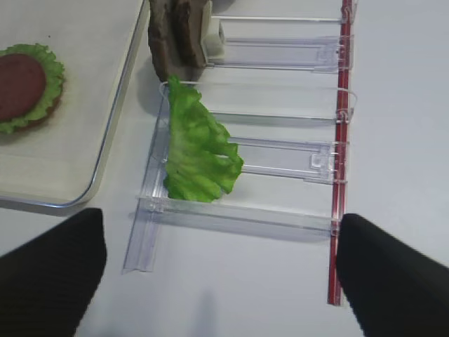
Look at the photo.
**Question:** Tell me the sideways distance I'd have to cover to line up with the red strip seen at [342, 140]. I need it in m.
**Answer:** right by 0.110 m

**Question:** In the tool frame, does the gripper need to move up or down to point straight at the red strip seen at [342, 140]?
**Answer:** down

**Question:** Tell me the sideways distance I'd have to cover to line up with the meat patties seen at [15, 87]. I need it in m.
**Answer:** left by 0.218 m

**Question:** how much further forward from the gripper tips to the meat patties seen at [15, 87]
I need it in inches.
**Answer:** approximately 10.2 in

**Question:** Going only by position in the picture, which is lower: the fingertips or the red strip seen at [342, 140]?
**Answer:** the fingertips

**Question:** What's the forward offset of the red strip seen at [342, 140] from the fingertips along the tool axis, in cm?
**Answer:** approximately 19.9 cm

